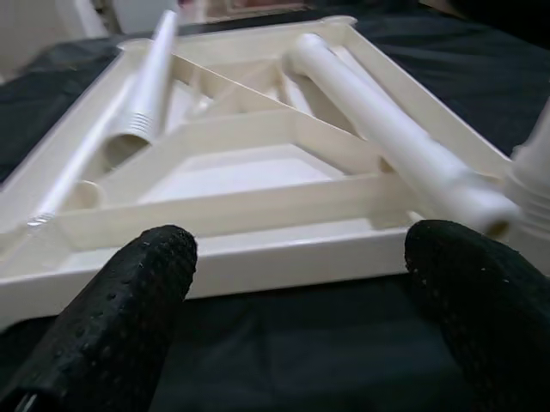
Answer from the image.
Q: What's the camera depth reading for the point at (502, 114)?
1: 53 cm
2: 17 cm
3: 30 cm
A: 3
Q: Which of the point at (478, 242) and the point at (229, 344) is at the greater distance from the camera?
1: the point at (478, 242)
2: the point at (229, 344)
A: 2
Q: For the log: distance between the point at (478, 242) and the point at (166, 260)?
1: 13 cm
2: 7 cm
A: 2
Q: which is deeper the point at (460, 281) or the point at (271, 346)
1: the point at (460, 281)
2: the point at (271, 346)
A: 2
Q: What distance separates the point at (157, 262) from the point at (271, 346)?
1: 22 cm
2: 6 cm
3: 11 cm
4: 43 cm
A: 3
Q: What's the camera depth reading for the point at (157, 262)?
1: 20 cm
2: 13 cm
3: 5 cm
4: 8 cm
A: 4
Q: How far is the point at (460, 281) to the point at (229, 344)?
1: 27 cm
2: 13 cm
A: 2
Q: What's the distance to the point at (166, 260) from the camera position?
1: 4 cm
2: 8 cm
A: 2
